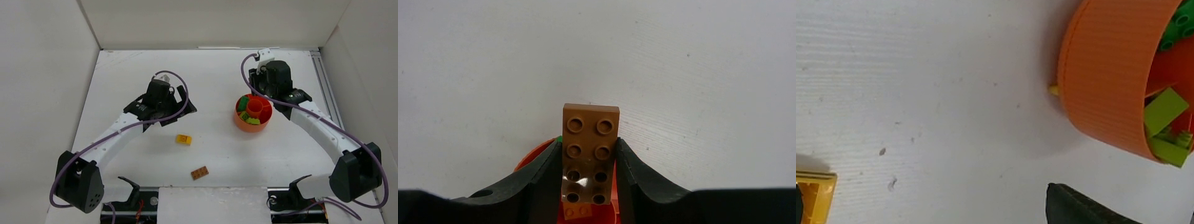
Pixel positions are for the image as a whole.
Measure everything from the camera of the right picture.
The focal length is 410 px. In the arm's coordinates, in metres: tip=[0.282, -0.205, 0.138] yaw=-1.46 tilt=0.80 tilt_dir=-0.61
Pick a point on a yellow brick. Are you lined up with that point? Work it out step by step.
Yellow brick: pixel (816, 203)
Going straight down, the gripper lands at: (808, 119)
Offset right in the picture ≈ -0.006 m
Offset up in the picture ≈ -0.047 m
Picture right, in the arm's axes = (cos(yaw), sin(yaw)) = (cos(-1.46), sin(-1.46)) = (0.111, -0.994)
Picture up, in the arm's axes = (-sin(yaw), cos(yaw)) = (0.994, 0.111)
Move = offset right × picture right + offset up × picture up = -0.006 × (0.111, -0.994) + (-0.047) × (0.994, 0.111) = (-0.047, 0.001) m
Target = tip + move = (0.282, -0.205) + (-0.047, 0.001) = (0.235, -0.204) m
Distance to move = √((-0.047)² + 0.001²) = 0.047 m
Lined up (within 0.02 m)? 0.047 ≥ 0.02, so no
